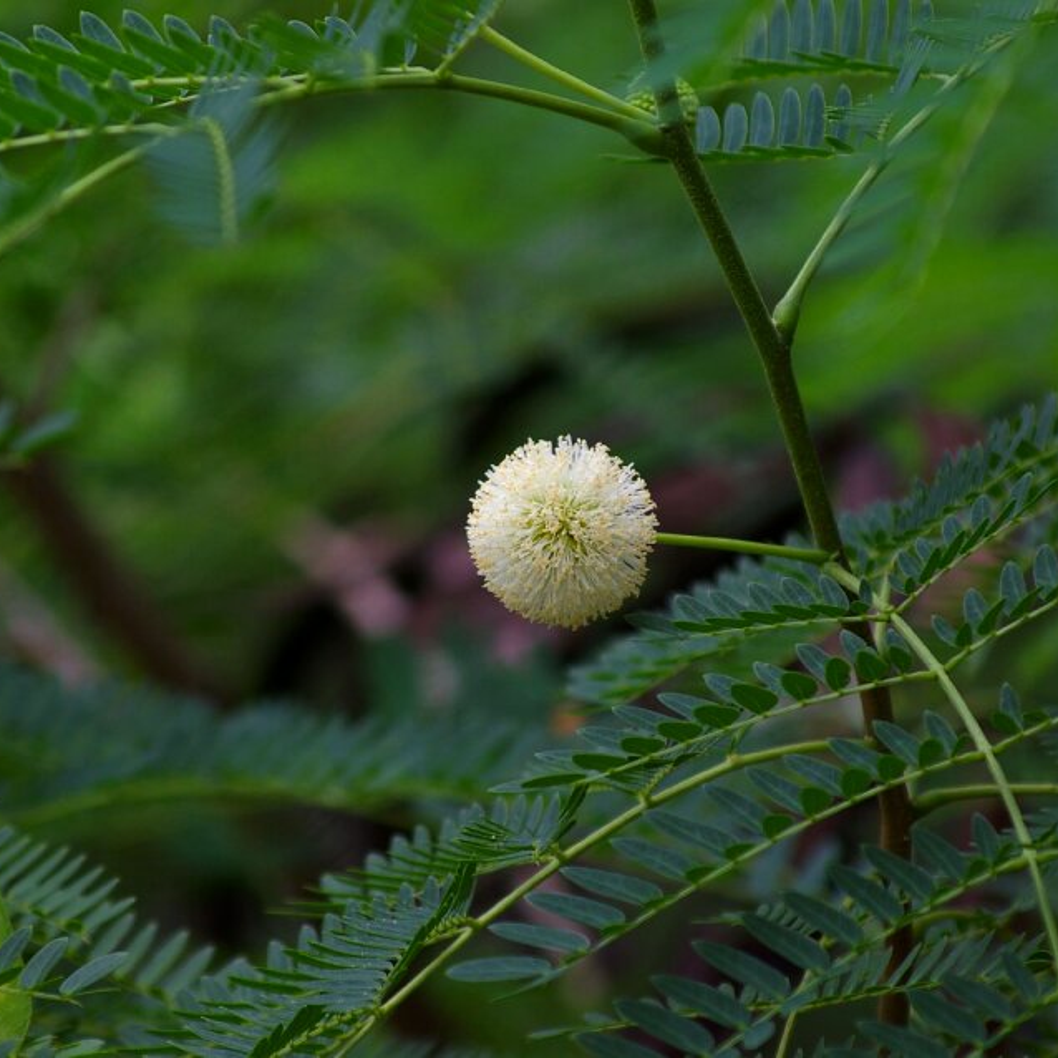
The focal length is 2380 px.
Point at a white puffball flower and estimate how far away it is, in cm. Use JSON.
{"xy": [561, 531], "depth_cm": 28.8}
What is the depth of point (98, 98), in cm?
27.0
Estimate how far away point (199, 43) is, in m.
0.271
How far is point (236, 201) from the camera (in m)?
0.265
